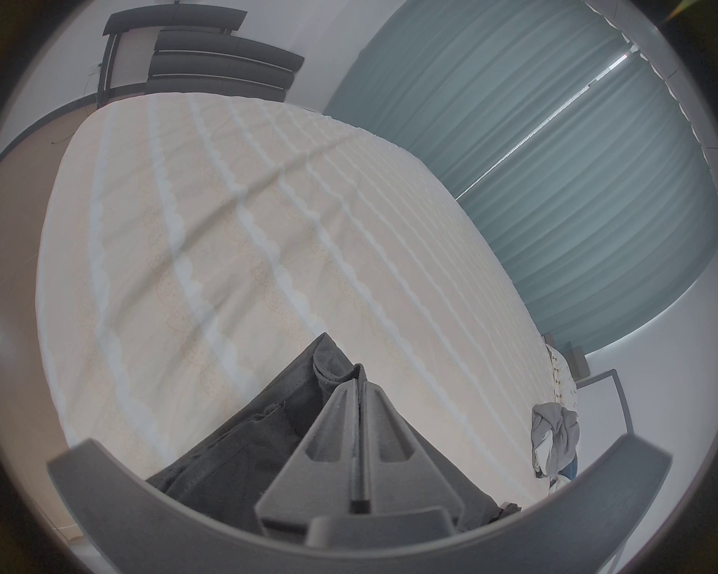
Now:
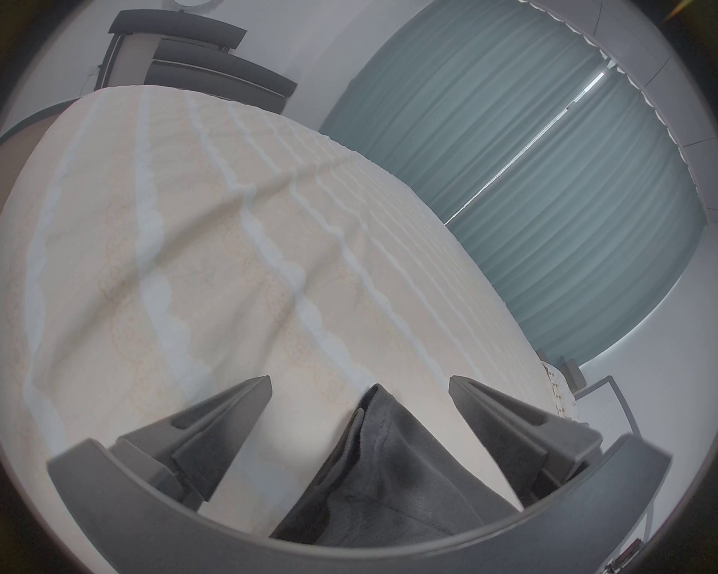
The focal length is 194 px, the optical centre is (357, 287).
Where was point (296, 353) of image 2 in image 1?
[269, 303]
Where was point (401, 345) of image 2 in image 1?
[358, 306]
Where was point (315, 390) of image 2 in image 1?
[279, 327]
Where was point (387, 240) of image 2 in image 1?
[369, 218]
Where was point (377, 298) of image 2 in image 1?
[343, 268]
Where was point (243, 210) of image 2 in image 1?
[239, 206]
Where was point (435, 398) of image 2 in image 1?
[385, 351]
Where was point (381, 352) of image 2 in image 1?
[338, 309]
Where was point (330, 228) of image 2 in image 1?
[310, 212]
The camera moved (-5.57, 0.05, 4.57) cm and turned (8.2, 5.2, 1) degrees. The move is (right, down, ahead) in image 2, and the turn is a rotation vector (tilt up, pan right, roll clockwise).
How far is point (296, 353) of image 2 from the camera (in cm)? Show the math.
In image 1: (269, 303)
Lens distortion: small
Corrected for the turn = (269, 303) rotated by (-8.2, -5.2, -1) degrees = (245, 335)
Disparity in x = 245 − 296 = -51 px
Pixels from centre = 245 − 357 = -112 px
Depth = (focal length × move right − pixels from centre × move ahead) / disparity = (194 × (-5.57) − (-112) × 4.57) / (-51) = (-1080.58 − (-511.84)) / (-51) = -568.74 / (-51) = 11.2 cm
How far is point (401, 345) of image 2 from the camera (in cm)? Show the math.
In image 1: (358, 306)
Lens distortion: small
Corrected for the turn = (358, 306) rotated by (-8.2, -5.2, -1) degrees = (341, 335)
Disparity in x = 341 − 401 = -60 px
Pixels from centre = 341 − 357 = -16 px
Depth = (focal length × move right − pixels from centre × move ahead) / disparity = (194 × (-5.57) − (-16) × 4.57) / (-60) = (-1080.58 − (-73.12)) / (-60) = -1007.46 / (-60) = 16.8 cm
